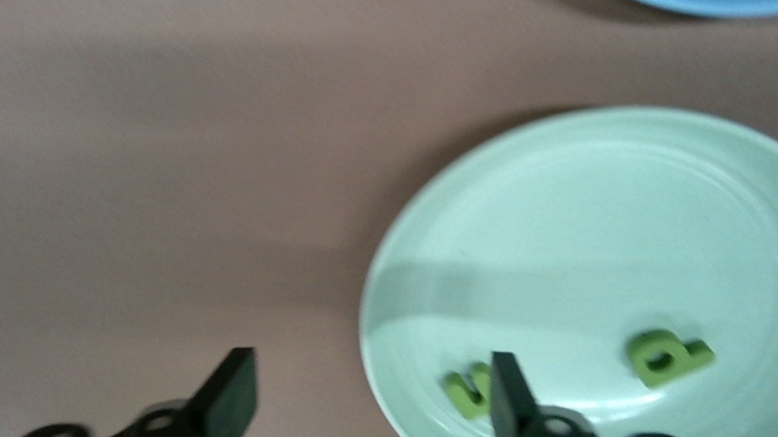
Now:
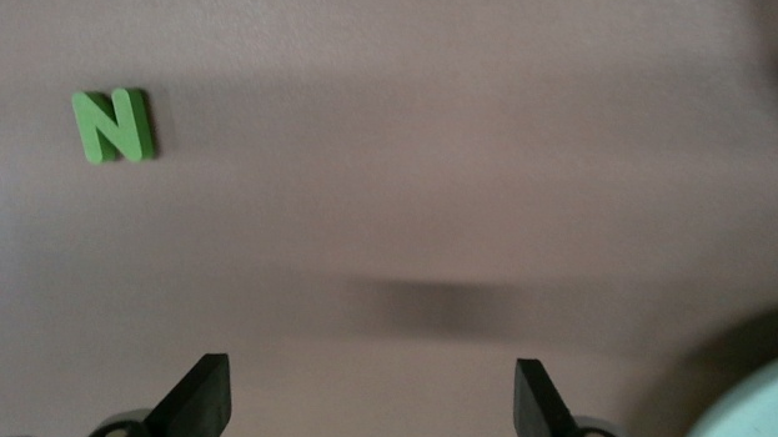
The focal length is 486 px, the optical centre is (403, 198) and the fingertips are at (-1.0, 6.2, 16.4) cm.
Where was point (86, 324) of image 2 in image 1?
out of view
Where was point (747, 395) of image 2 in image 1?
[447, 200]
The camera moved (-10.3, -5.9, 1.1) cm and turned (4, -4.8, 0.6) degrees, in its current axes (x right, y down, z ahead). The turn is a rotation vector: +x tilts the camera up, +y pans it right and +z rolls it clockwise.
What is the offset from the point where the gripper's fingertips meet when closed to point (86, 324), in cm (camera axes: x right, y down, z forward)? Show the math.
Match in image 1: out of view, so can't triangulate
Depth ≈ 25.7 cm
Right of the camera ≈ -17.0 cm
Down from the camera ≈ 6.7 cm
From the fingertips = (right, down, depth) - fingertips = (-17.0, 6.7, 25.7) - (-1.0, 6.2, 16.4) = (-16.0, 0.5, 9.3) cm
Between the fingers? no
